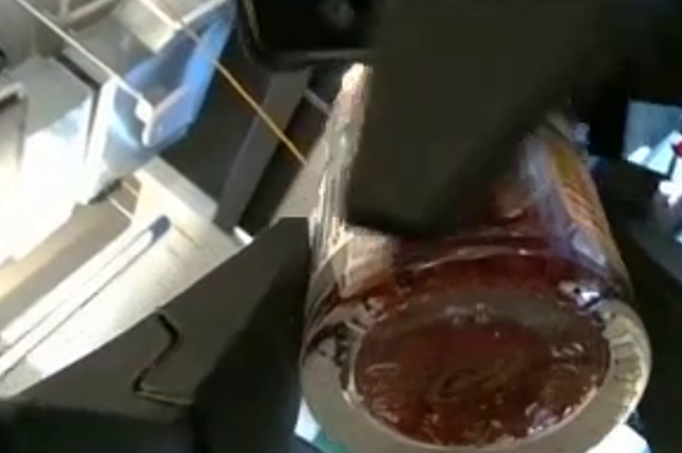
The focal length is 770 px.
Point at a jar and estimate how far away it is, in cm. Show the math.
Location: (473, 373)
Edges: (315, 268), (631, 291)
Size in the image = sqrt((631 - 315)^2 + (291 - 268)^2) = 317 px
Actual size ≈ 3.6 cm
Depth = focal length * actual size / size in the image = 770 * 3.6 / 317 = 8.7 cm
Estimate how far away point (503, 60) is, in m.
0.092
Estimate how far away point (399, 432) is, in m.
0.094
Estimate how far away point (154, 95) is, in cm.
386.5
